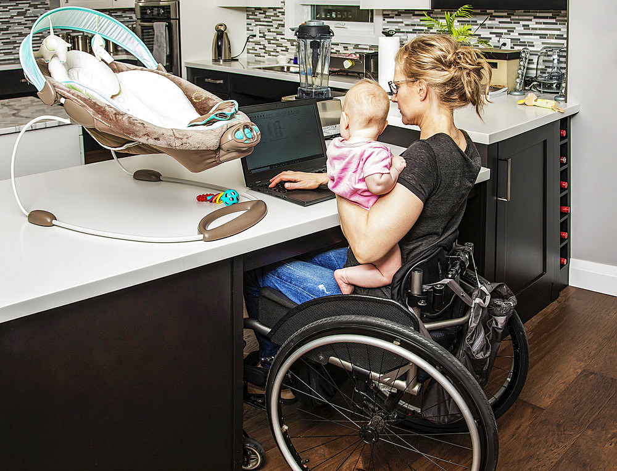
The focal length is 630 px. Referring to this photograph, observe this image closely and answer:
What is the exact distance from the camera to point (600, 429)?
6.68 feet

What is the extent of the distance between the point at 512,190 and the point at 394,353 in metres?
1.33

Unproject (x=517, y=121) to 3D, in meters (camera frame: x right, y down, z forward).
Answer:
(0.82, -0.45, 2.49)

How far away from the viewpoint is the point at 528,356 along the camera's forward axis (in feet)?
5.88

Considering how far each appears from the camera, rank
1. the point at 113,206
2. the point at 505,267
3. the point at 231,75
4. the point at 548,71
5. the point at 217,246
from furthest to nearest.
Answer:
the point at 231,75
the point at 548,71
the point at 505,267
the point at 113,206
the point at 217,246

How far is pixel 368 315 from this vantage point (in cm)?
152

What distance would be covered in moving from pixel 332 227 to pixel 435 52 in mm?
546

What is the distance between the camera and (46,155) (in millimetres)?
2891

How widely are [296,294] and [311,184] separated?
0.37 m

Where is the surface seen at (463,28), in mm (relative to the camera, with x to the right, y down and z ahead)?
(715, -958, 2932)

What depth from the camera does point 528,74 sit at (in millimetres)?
3289

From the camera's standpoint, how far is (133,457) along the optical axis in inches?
58.7

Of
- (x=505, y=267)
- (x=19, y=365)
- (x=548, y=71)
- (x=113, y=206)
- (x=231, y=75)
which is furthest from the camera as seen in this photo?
(x=231, y=75)

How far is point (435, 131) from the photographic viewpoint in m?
1.65

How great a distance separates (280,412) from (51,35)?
114cm

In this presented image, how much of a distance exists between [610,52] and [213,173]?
71.4 inches

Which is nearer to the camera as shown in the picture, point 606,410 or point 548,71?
point 606,410

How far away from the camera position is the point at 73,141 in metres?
2.95

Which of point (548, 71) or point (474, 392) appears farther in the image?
point (548, 71)

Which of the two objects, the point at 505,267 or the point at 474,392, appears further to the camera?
the point at 505,267

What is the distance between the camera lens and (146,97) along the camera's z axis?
1827 mm

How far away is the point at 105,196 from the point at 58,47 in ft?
1.40

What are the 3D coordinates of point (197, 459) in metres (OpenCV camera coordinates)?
(-0.29, 0.58, 1.63)
